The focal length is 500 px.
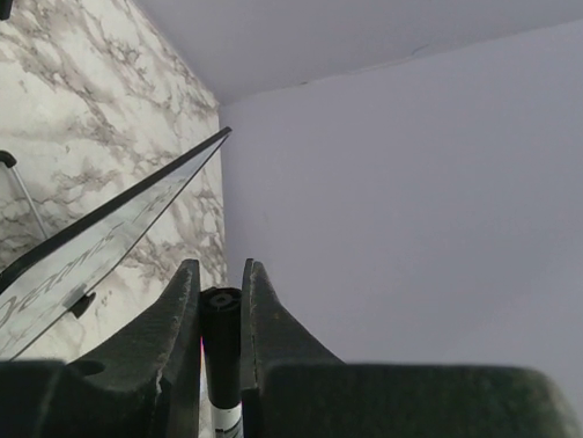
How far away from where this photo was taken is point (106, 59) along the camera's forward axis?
2.028ft

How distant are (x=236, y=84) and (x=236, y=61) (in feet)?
0.255

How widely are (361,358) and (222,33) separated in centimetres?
59.8

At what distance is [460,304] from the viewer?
2.778 feet

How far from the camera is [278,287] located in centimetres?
92.9

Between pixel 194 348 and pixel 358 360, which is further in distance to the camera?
pixel 358 360

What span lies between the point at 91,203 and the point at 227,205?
463 mm

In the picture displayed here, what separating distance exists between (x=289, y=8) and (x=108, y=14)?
0.970ft

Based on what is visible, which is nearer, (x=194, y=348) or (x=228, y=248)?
(x=194, y=348)

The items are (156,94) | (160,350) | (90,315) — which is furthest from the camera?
(156,94)

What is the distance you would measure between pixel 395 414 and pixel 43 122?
527 millimetres

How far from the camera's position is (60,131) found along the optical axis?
0.506 meters

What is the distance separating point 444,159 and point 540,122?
0.544 feet

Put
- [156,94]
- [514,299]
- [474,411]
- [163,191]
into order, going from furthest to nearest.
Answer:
[514,299]
[156,94]
[163,191]
[474,411]

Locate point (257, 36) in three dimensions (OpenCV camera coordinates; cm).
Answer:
(-6.0, -31.5, 85.5)

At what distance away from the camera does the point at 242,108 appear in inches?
40.95

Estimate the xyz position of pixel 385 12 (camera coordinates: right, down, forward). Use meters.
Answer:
(0.154, -0.343, 0.837)

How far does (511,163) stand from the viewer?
878 mm

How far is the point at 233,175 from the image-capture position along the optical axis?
39.70 inches

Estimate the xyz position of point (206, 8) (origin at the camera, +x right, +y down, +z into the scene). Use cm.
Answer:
(-13.5, -33.1, 77.1)

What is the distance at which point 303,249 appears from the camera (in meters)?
0.935

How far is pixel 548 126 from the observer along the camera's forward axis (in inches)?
34.52

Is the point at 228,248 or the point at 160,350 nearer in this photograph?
the point at 160,350
